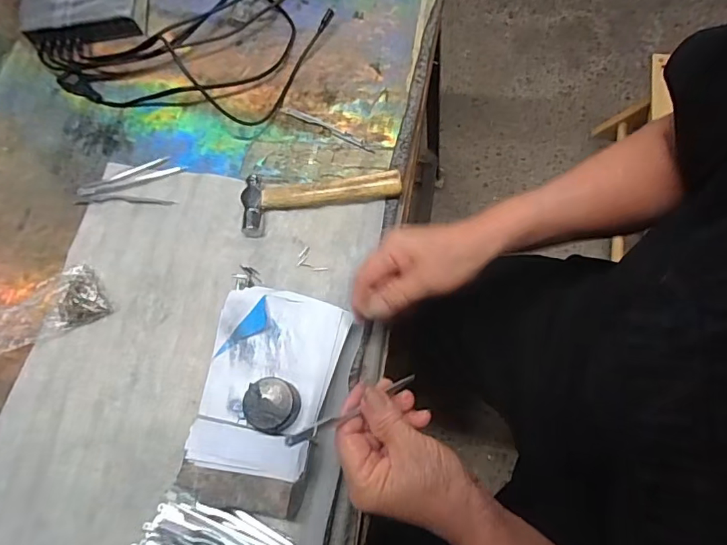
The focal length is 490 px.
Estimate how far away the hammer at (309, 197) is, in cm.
48.1
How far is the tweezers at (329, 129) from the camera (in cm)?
51.4
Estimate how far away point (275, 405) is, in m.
0.36
